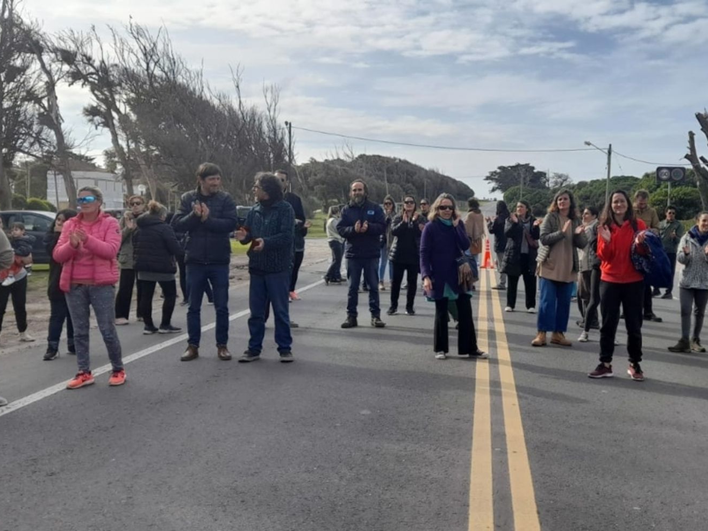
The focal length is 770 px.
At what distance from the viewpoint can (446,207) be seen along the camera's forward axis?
25.8ft

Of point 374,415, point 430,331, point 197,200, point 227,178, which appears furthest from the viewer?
point 227,178

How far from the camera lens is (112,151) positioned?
47760 millimetres

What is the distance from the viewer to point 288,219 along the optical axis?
7787 mm

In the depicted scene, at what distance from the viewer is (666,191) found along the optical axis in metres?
51.3

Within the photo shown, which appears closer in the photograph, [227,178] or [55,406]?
[55,406]

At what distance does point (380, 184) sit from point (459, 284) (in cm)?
6828

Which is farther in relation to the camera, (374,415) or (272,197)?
(272,197)

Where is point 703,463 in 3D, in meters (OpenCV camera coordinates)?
(2.19, 1.24, 4.75)

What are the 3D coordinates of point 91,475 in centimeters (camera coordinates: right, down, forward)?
(-154, 123, 452)

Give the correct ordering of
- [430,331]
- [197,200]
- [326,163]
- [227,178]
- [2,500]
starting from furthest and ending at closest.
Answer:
1. [326,163]
2. [227,178]
3. [430,331]
4. [197,200]
5. [2,500]

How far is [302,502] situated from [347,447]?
94 cm

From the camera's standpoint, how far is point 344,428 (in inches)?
213

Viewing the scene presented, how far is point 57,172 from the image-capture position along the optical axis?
128ft

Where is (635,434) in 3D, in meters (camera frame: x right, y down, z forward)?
(1.97, 1.18, 5.31)

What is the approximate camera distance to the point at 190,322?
26.0ft

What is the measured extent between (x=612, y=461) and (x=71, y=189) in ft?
121

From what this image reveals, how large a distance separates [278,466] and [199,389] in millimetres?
2165

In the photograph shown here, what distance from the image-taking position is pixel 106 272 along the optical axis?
6.70 meters

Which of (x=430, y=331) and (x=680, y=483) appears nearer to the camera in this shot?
(x=680, y=483)

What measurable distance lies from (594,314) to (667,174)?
37957mm

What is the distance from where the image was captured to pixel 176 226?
25.7ft

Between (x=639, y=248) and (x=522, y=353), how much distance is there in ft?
6.25
